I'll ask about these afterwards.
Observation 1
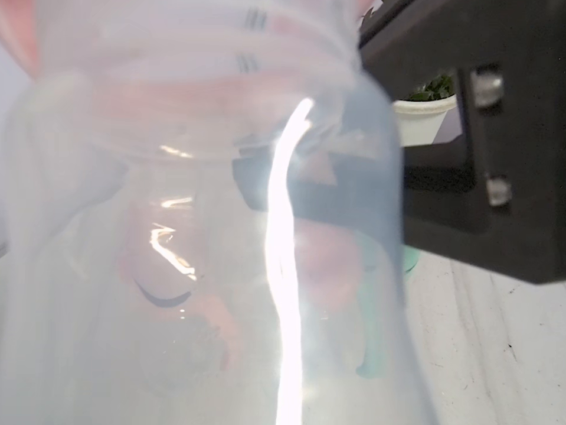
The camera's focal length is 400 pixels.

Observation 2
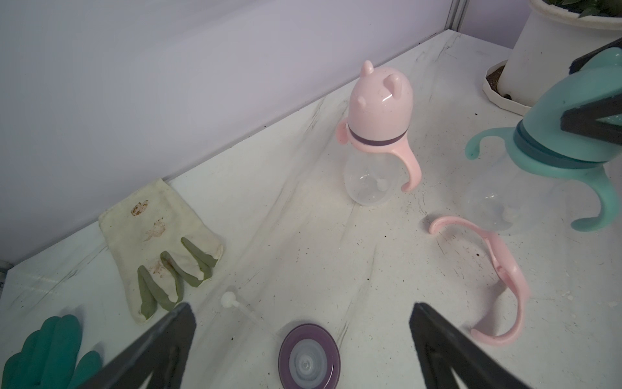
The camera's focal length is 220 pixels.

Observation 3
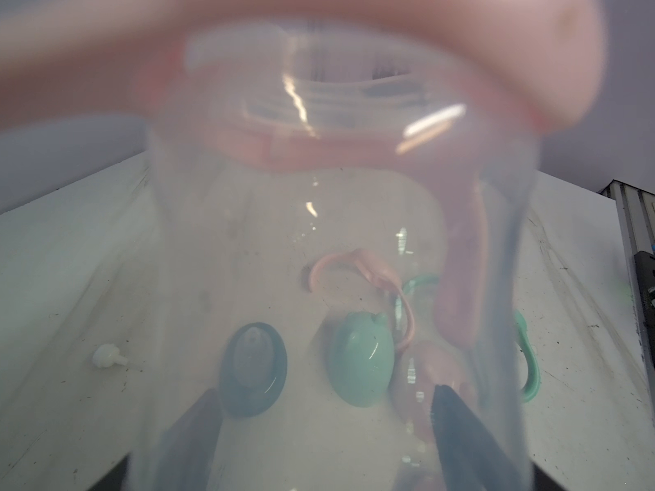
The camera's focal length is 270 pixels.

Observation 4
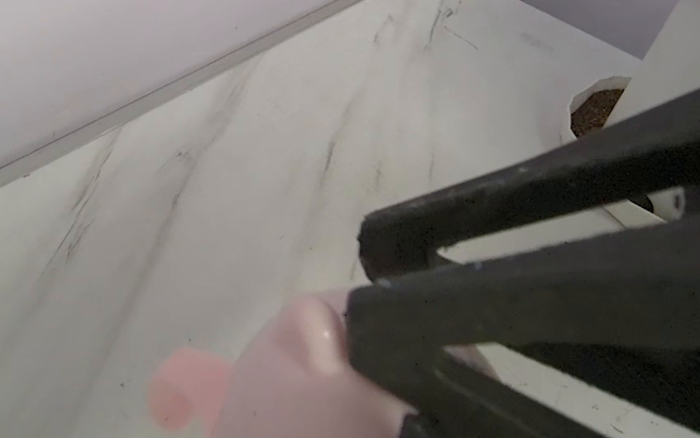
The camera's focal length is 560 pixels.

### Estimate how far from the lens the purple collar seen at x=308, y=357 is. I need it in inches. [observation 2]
9

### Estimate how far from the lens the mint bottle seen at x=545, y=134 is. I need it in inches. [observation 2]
7

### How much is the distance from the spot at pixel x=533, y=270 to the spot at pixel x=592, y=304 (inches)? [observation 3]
3

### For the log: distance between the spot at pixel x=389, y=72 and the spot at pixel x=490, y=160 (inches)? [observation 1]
1

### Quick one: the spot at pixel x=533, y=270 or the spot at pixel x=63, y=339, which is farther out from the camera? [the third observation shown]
spot at pixel x=533, y=270

